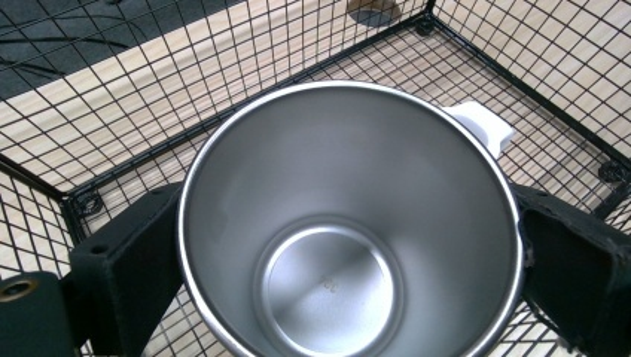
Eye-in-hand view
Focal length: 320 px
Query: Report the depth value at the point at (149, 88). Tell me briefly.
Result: The distance from the camera to the point at (149, 88) is 25.5cm.
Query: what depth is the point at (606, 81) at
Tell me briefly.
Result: The camera sees the point at (606, 81) at a depth of 26.2cm.
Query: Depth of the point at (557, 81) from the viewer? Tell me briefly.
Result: Along the camera's viewing axis, the point at (557, 81) is 26.3cm out.
